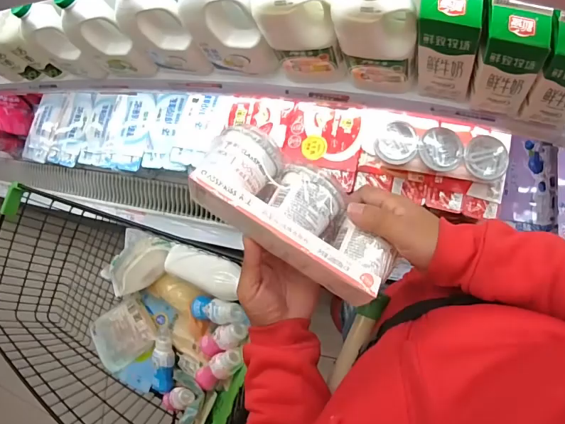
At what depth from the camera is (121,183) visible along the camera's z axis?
1.16 meters

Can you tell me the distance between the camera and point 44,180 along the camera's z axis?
1.19 m

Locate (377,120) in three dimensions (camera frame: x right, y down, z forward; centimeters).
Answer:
(16.0, -15.5, 72.3)

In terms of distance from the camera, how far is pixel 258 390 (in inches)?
17.31

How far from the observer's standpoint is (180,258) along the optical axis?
88.4 cm

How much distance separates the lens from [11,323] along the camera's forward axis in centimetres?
90.9

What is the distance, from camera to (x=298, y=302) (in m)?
0.46

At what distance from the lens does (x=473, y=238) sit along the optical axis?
14.41 inches

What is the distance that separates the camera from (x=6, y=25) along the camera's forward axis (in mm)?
637

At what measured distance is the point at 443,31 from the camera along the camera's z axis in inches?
17.44

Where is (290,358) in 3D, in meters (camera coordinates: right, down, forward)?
(0.007, 0.149, 0.432)
